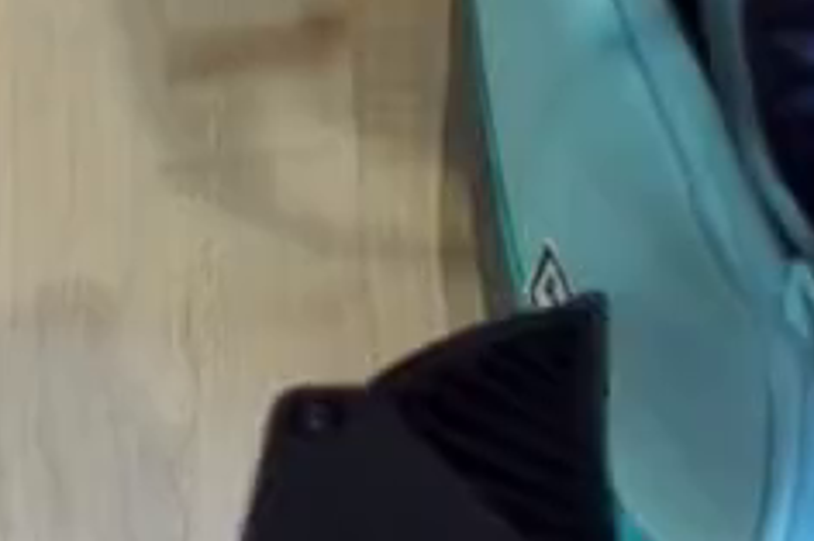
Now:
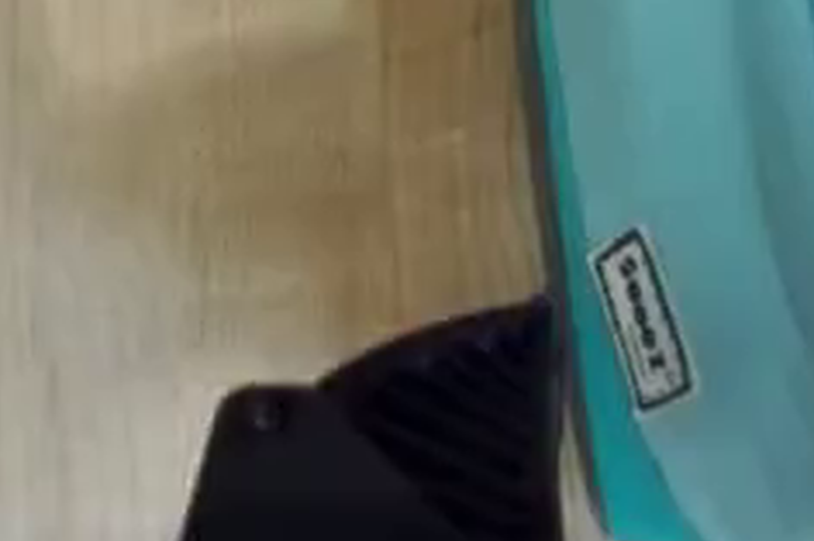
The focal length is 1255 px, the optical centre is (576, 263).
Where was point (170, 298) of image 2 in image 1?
[165, 397]
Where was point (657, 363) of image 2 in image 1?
moved
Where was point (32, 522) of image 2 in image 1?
out of view
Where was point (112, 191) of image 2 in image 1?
[109, 300]
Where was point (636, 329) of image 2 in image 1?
moved
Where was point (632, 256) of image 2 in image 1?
moved
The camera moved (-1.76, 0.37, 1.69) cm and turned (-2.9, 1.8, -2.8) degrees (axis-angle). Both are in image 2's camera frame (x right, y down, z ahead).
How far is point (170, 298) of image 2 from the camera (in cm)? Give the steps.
In image 1: (165, 397)
Lens distortion: small
With the camera's turn undone = (165, 397) rotated by (2.9, -1.8, 2.8) degrees = (118, 313)
Disparity in x = 118 − 170 = -52 px
Pixels from centre = 118 − 576 = -458 px
Depth = (focal length × move right − pixels from centre × move ahead) / disparity = (1255 × (-1.76) − (-458) × 1.69) / (-52) = (-2208.8 − (-774.02)) / (-52) = -1434.78 / (-52) = 27.6 cm
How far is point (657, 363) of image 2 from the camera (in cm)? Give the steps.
In image 1: it moved, so can't triangulate
Depth ≈ 23.8 cm
